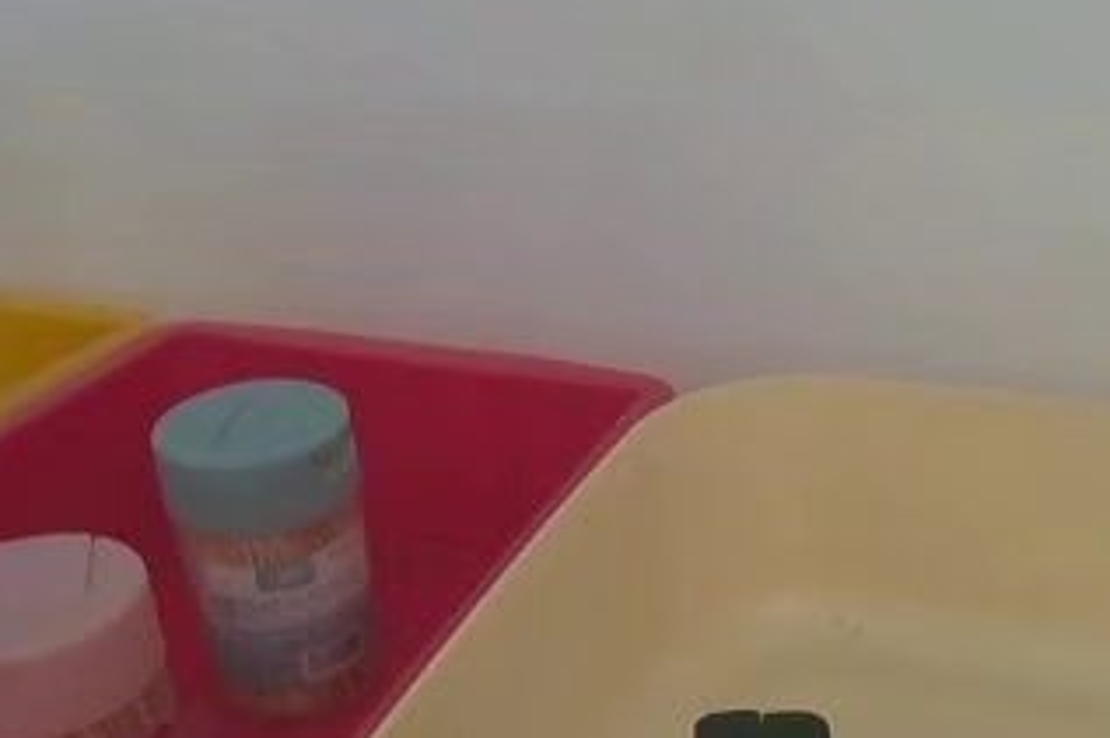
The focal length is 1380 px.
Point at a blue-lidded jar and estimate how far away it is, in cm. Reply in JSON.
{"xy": [253, 456], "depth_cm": 33.4}
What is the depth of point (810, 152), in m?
0.41
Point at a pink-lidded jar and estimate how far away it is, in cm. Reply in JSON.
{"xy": [26, 645], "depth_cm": 26.3}
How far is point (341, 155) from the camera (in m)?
0.46
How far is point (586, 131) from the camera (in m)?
0.43
